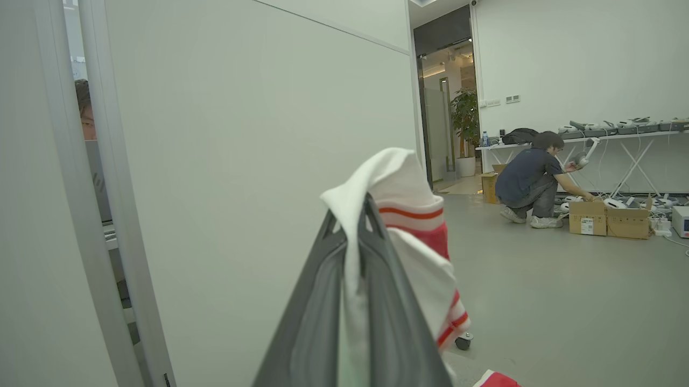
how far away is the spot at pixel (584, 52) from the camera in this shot Estimated at 115.4 inches.
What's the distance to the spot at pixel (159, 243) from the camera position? Its depth is about 17.7 inches.
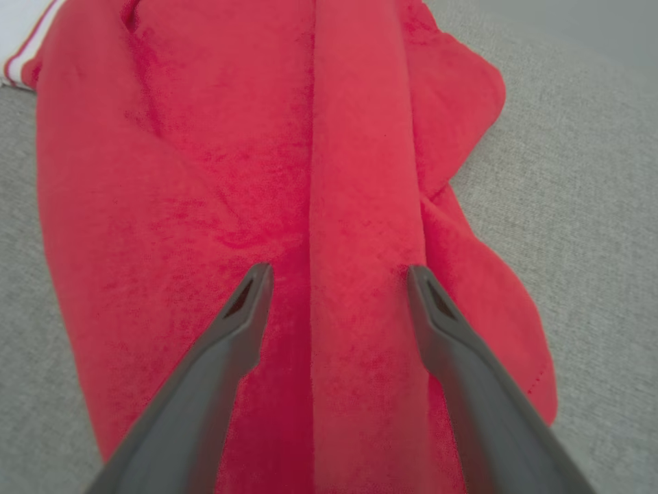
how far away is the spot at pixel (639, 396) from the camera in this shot Estimated at 5.1 inches.
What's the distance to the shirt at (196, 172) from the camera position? Its depth is about 5.6 inches.
